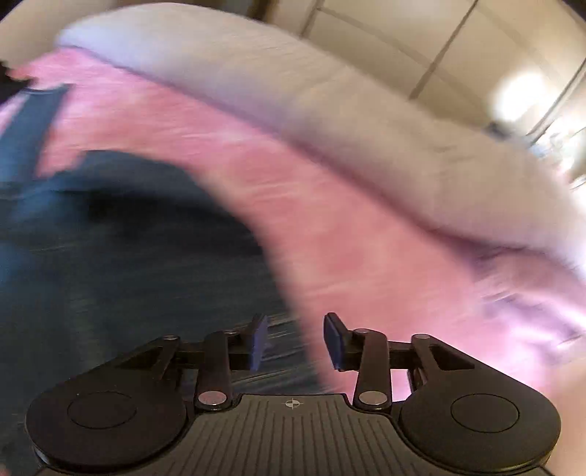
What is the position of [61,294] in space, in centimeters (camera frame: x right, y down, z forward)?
(-29.8, 5.5, 27.2)

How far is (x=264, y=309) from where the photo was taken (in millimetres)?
376

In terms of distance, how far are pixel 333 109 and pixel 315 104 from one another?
0.038m

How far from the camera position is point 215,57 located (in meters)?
0.547

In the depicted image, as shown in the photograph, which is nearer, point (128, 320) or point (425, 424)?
point (425, 424)

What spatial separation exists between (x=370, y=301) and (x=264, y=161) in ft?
1.093

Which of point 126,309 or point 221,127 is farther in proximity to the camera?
point 221,127

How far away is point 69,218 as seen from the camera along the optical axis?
0.319m

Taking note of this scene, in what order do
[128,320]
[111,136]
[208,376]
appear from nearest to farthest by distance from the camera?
[208,376] < [128,320] < [111,136]

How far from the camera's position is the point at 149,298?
323 mm

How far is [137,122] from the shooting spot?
0.452 metres

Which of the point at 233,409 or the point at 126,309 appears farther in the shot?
the point at 126,309

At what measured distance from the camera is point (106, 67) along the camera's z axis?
53.2 centimetres

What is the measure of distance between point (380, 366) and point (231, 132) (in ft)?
1.852

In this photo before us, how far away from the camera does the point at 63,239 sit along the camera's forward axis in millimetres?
303

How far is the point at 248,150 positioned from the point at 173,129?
0.163 meters

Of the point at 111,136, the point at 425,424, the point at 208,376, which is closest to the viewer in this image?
the point at 425,424

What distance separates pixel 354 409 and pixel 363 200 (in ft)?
1.755

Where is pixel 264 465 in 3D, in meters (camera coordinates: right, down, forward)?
(-0.004, 0.040, 0.040)

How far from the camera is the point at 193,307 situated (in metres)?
0.341

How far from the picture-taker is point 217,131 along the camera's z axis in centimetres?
52.1

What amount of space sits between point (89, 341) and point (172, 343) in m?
0.282

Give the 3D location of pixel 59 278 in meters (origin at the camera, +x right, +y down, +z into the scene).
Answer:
(-0.307, 0.035, 0.278)
